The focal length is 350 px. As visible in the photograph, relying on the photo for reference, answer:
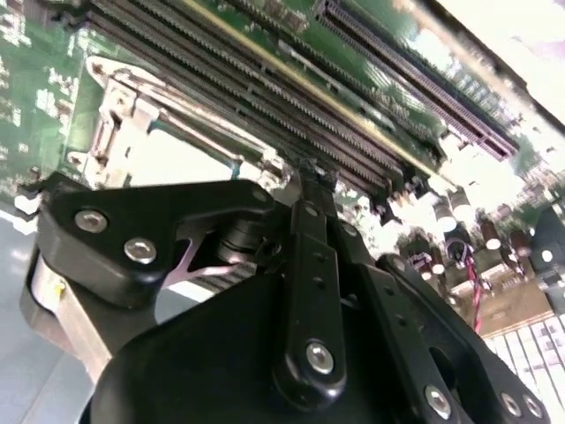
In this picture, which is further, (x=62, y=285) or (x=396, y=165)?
(x=396, y=165)

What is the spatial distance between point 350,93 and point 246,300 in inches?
3.21

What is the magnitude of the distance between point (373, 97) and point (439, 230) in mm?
80

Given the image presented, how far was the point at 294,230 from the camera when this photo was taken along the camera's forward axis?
102 millimetres

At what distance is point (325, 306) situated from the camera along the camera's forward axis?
76mm

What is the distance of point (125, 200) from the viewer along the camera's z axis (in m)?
0.083

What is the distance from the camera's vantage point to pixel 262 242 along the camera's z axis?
11.1 cm

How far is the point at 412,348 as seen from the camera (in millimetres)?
74

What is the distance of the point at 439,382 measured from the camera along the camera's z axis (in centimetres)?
6.8

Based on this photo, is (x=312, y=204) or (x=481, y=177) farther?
(x=481, y=177)

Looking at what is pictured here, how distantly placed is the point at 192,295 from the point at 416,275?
163 mm

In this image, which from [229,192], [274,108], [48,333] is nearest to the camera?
[48,333]

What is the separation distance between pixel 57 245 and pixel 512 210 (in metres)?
0.175

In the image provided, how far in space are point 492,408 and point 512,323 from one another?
11.0 cm

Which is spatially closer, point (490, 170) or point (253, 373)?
point (253, 373)

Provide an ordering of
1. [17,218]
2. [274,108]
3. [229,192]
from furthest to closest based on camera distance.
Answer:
[17,218] → [274,108] → [229,192]

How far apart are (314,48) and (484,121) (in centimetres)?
6.5

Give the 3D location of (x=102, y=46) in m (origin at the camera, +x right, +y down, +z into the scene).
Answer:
(-0.067, -0.062, 0.131)

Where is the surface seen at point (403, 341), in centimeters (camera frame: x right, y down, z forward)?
(2.6, 2.8, 7.4)

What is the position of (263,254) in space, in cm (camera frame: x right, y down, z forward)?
(-0.5, 1.4, 11.0)

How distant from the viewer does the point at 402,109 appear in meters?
0.133

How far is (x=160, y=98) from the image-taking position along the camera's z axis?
139 mm

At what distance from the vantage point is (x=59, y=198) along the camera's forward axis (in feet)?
0.242
